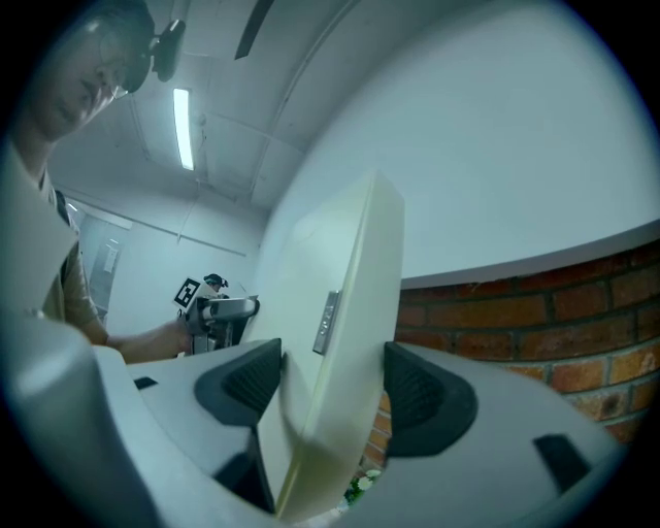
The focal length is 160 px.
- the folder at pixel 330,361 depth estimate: 6.9 cm.
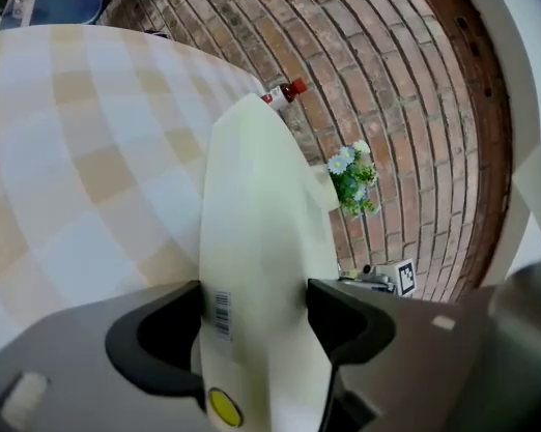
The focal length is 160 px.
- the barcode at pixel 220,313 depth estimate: 7.2 cm.
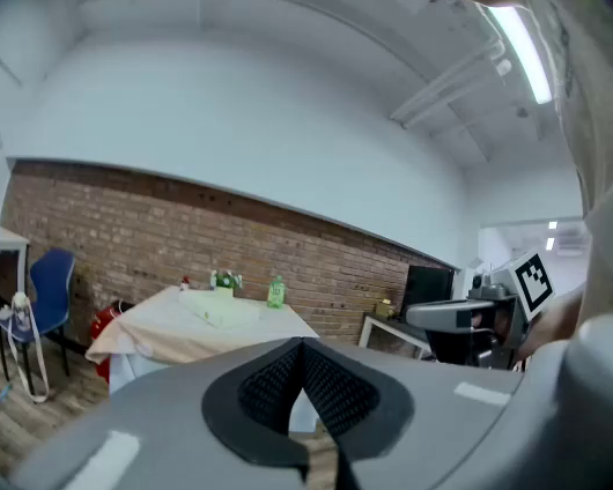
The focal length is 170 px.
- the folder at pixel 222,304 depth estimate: 70.7 cm.
